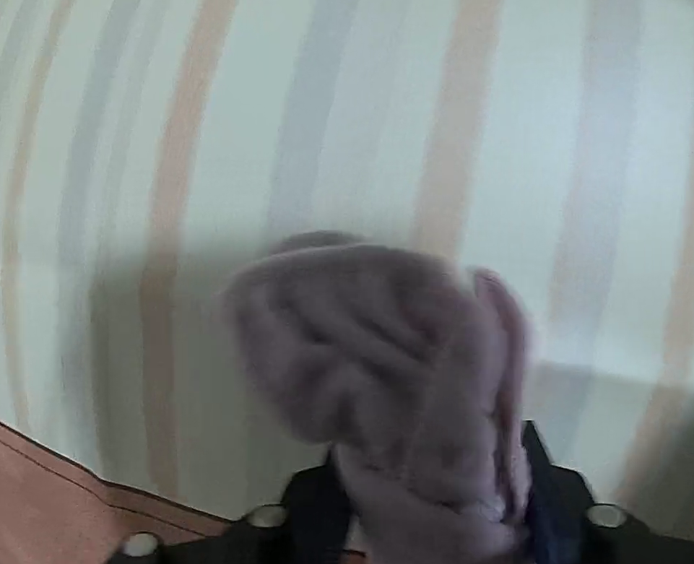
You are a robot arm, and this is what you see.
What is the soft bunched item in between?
It is between the dark fingers of the gripper.
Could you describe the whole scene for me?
A crumpled, soft-looking mauve cloth is held by a dark gripper at the bottom of the view. Behind it is a pale fabric with orange-brown and greyish stripes, partly in shadow. A reddish-brown surface shows in the lower left corner.
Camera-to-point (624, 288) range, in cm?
11.1 cm
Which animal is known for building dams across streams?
Beavers are known for building dams across streams.
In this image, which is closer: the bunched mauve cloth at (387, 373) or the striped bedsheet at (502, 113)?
the bunched mauve cloth
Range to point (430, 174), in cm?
11.9 cm
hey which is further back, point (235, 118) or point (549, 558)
point (235, 118)
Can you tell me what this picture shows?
A bunched-up mauve cloth is held between dark gripper fingers in front of a pale striped fabric.
